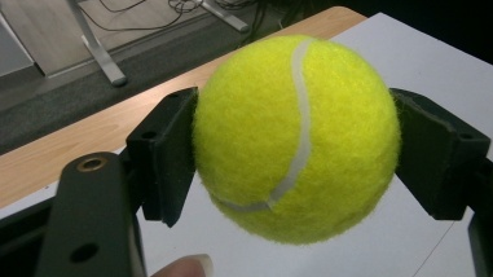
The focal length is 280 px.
the tennis ball physical width - 3 inches
